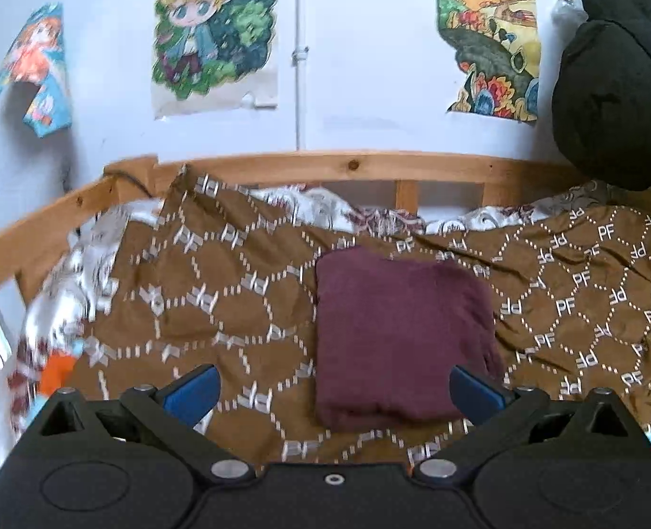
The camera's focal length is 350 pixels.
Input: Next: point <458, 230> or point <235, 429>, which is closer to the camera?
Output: point <235, 429>
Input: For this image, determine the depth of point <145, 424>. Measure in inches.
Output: 2.8 inches
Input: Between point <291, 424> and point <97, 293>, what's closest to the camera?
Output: point <291, 424>
